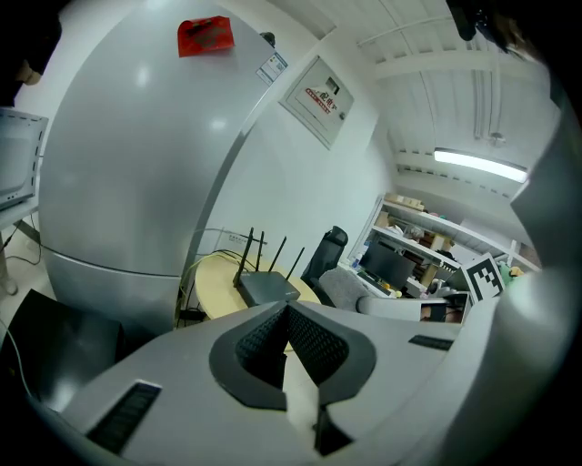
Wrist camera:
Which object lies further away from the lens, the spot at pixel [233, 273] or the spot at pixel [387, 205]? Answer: spot at pixel [387, 205]
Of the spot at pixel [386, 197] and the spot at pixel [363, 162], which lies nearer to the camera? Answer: spot at pixel [363, 162]
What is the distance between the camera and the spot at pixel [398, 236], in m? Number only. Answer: 1.77
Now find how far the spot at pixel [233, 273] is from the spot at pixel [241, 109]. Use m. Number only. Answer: 0.60
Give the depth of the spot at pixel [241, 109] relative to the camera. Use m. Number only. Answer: 0.31
